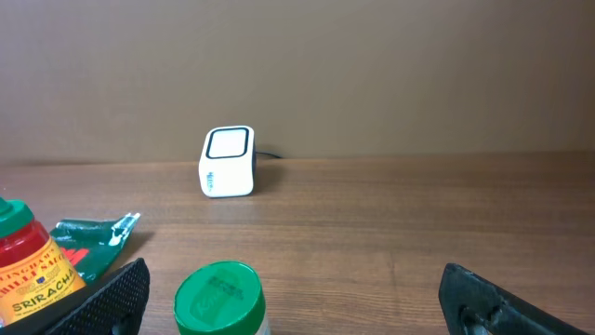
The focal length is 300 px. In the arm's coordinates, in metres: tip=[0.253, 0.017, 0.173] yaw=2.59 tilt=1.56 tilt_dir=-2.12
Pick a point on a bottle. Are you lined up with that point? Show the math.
Bottle: at (40, 278)
Going straight down, the gripper lands: below the picture
Error right in the picture ≈ -0.199 m
Error up in the picture ≈ 0.097 m
Picture right, in the arm's axes = (cos(yaw), sin(yaw)) = (cos(2.59), sin(2.59)) = (-0.852, 0.524)
Picture up, in the arm's axes = (-sin(yaw), cos(yaw)) = (-0.524, -0.852)
Move = error right × picture right + error up × picture up = -0.199 × (-0.852, 0.524) + 0.097 × (-0.524, -0.852) = (0.119, -0.187) m
New position = tip + move = (0.253, 0.017) + (0.119, -0.187) = (0.372, -0.170) m
Length of the move = √(0.119² + (-0.187)²) = 0.222 m
Lined up (within 0.02 m)? 0.222 ≥ 0.02, so no
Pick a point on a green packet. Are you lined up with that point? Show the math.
Green packet: at (89, 240)
Going straight down, the gripper lands: below the picture
Error right in the picture ≈ -0.287 m
Error up in the picture ≈ 0.246 m
Picture right, in the arm's axes = (cos(yaw), sin(yaw)) = (cos(2.59), sin(2.59)) = (-0.852, 0.524)
Picture up, in the arm's axes = (-sin(yaw), cos(yaw)) = (-0.524, -0.852)
Move = error right × picture right + error up × picture up = -0.287 × (-0.852, 0.524) + 0.246 × (-0.524, -0.852) = (0.116, -0.360) m
New position = tip + move = (0.253, 0.017) + (0.116, -0.360) = (0.369, -0.343) m
Length of the move = √(0.116² + (-0.360)²) = 0.378 m
Lined up (within 0.02 m)? 0.378 ≥ 0.02, so no
